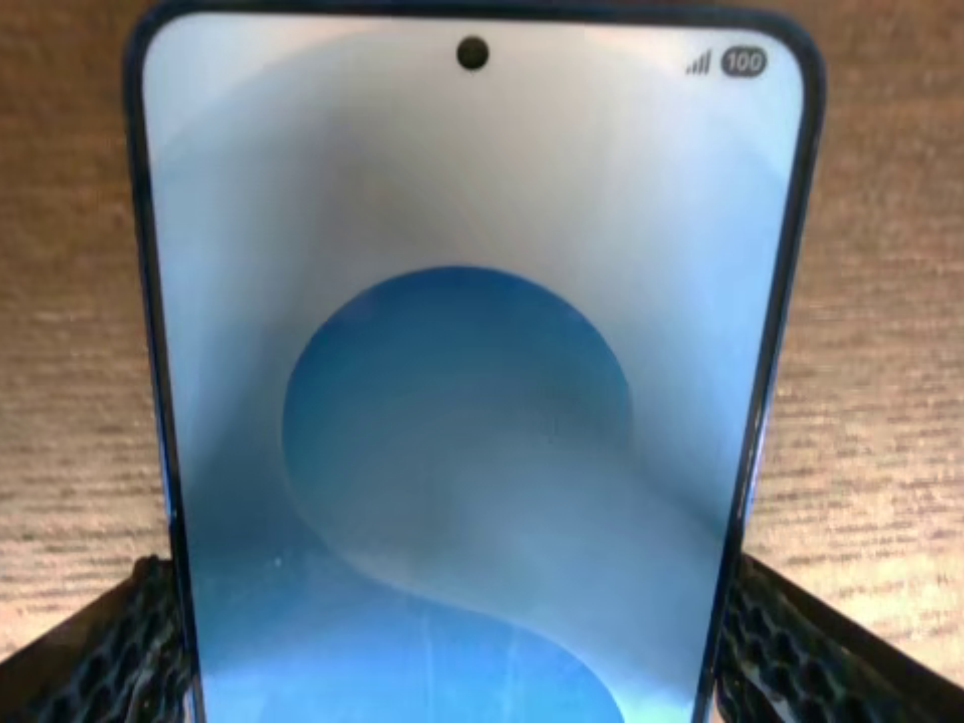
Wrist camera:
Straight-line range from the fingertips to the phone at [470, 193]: 5.7 centimetres.
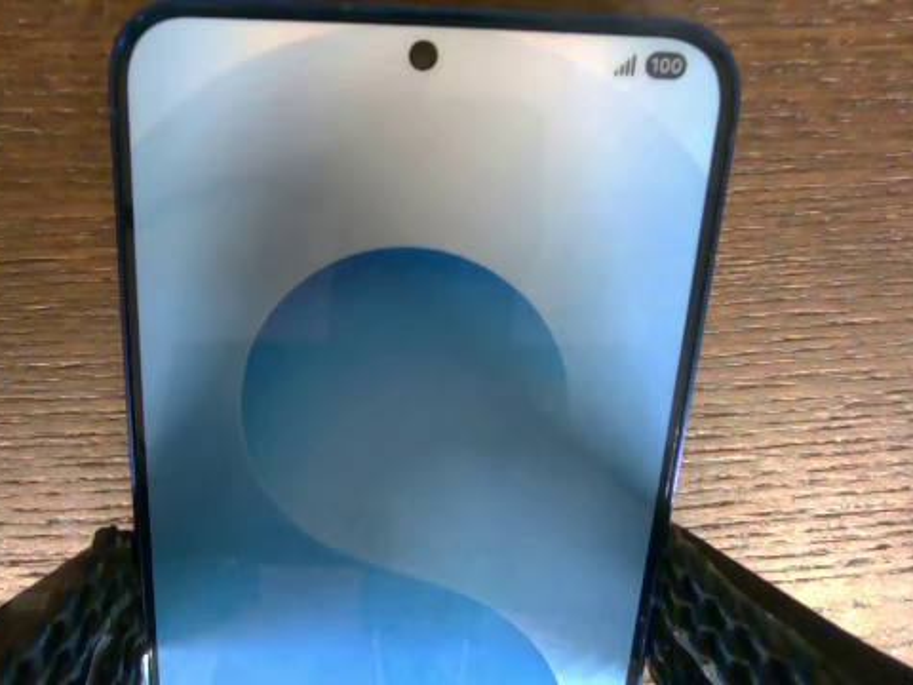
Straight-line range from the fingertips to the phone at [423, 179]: 5.8 centimetres.
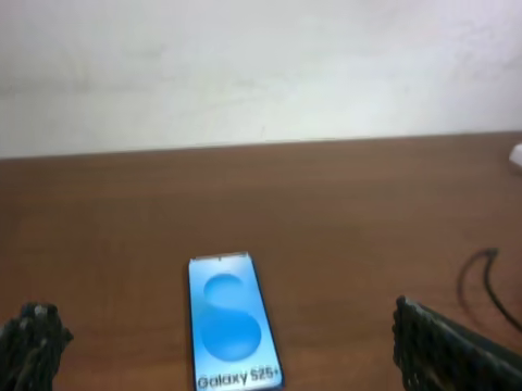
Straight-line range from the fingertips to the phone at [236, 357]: 24.0 centimetres.
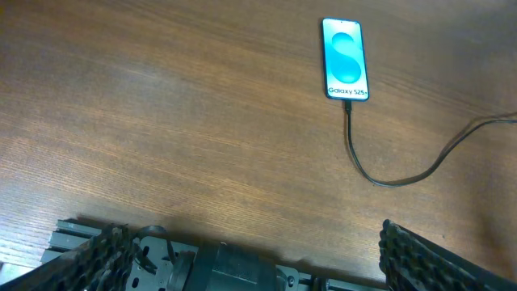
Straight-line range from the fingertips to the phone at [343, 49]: 44.4 centimetres.
